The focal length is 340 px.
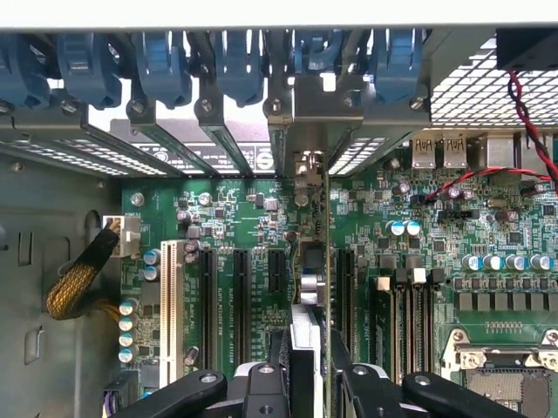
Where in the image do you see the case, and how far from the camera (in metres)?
(475,83), 0.121 metres

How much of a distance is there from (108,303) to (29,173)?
0.089 m

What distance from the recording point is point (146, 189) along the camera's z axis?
21.1 centimetres

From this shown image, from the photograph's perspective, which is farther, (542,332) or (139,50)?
(542,332)

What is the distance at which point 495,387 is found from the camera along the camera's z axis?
0.201m

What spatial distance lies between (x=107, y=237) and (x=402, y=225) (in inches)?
6.24

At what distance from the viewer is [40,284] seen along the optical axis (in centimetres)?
15.2

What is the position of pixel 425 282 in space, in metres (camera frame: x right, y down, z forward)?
(0.083, 0.039, 0.193)

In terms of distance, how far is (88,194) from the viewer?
0.619 ft

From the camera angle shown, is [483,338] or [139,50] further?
[483,338]

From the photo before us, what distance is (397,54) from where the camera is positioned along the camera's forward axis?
8.4 centimetres

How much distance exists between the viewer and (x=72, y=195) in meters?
0.175

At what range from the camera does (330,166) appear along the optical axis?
165 millimetres

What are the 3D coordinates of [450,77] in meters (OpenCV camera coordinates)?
(0.059, -0.047, 0.117)

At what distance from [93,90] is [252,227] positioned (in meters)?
0.130

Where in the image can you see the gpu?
(311, 297)

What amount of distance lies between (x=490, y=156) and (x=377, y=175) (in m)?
0.060

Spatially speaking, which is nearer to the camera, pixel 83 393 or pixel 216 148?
pixel 216 148

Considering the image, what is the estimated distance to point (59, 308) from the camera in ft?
0.466
